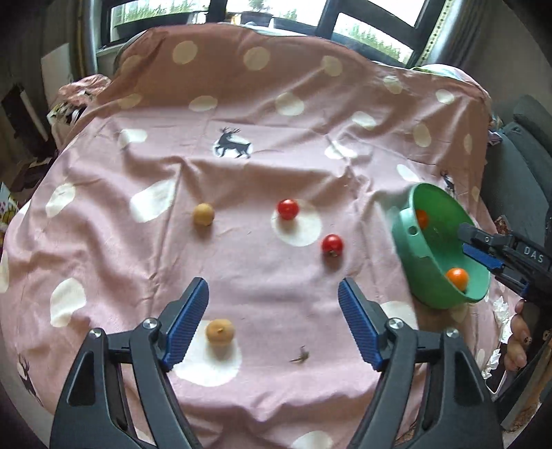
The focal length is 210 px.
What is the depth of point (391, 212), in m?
0.312
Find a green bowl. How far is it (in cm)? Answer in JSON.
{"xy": [428, 253], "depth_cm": 19.1}
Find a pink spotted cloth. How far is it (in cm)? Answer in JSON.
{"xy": [338, 131], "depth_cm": 42.0}
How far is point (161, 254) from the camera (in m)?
0.190
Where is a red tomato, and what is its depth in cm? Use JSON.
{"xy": [288, 208], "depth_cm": 26.5}
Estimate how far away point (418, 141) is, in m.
0.473
